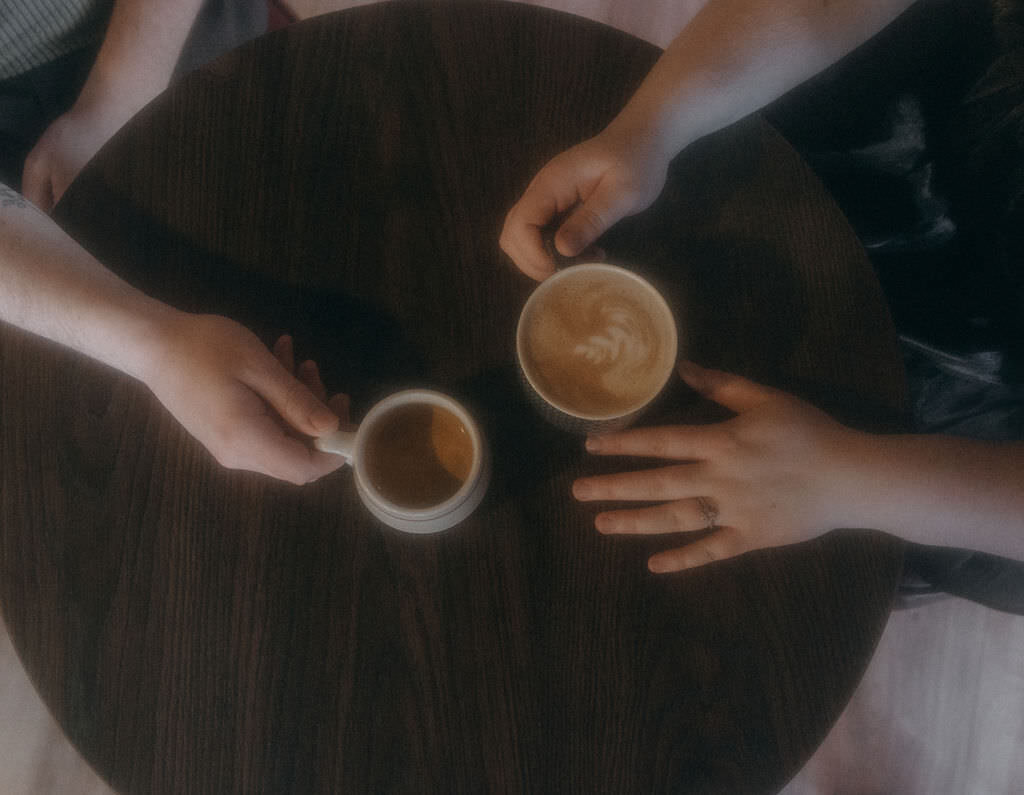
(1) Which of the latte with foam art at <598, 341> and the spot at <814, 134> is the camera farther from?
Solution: the spot at <814, 134>
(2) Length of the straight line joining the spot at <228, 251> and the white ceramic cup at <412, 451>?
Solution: 200 mm
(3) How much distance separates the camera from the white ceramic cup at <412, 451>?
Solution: 509 mm
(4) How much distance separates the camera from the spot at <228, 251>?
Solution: 568 mm
